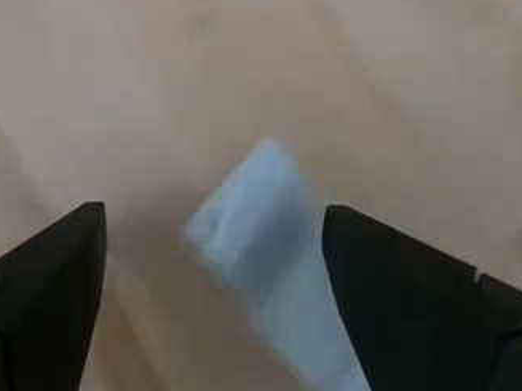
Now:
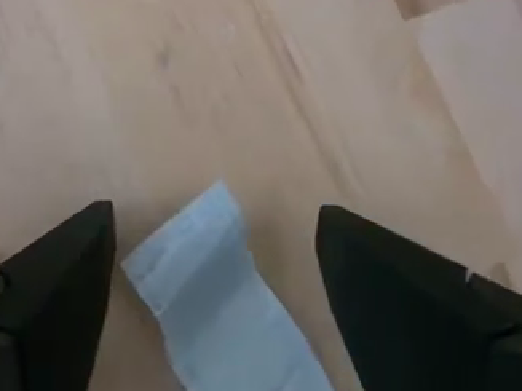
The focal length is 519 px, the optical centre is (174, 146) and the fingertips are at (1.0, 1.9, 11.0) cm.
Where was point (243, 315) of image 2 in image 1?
[307, 279]
